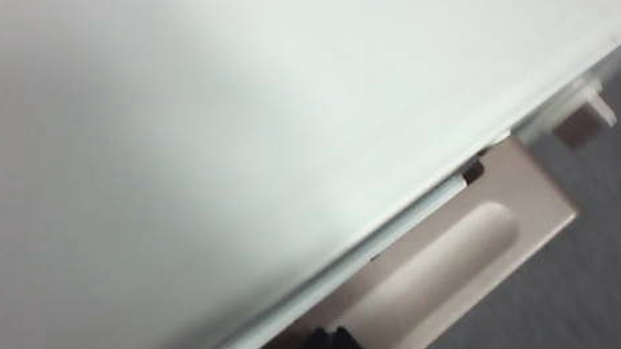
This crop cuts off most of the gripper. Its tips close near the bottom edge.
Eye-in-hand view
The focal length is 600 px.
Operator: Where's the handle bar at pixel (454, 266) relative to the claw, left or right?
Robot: right
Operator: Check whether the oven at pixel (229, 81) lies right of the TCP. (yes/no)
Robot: no
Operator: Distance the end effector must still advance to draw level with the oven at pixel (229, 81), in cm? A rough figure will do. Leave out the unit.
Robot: 2
